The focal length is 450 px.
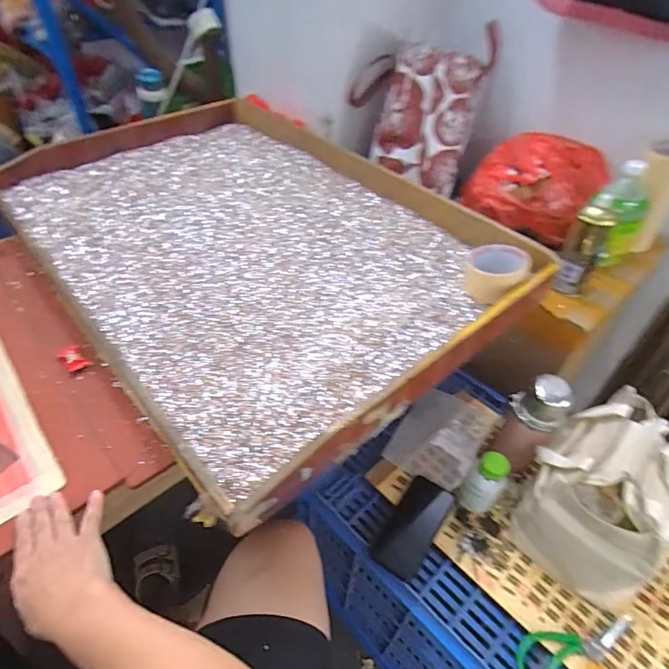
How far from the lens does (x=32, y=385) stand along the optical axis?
1.931 feet

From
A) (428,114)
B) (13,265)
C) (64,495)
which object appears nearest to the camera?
(64,495)

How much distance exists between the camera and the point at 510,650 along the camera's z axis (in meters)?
0.65

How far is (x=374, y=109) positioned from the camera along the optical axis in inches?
44.28

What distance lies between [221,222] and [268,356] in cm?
37.6

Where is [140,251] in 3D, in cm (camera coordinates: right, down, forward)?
(-34.8, -14.7, 79.6)

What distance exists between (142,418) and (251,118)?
88.4cm

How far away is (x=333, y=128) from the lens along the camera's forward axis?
1.18 metres

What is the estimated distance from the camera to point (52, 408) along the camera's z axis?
1.832ft

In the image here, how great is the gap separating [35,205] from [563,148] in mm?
1088

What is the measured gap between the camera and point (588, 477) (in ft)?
2.09

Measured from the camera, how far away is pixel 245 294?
2.337ft

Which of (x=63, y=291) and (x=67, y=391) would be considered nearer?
(x=67, y=391)

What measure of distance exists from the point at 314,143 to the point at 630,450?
2.815ft

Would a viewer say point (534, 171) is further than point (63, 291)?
Yes

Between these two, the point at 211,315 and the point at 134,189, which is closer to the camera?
the point at 211,315

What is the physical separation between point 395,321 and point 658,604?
582mm

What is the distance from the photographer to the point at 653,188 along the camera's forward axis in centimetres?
95.3

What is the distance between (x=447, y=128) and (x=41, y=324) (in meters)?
0.94

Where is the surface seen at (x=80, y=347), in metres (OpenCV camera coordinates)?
(-0.360, 0.018, 0.622)

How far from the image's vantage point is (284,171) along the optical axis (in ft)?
3.33

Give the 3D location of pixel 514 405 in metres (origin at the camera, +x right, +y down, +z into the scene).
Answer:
(0.298, 0.119, 0.757)

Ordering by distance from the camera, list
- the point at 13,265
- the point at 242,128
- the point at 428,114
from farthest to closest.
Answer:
the point at 242,128 → the point at 428,114 → the point at 13,265
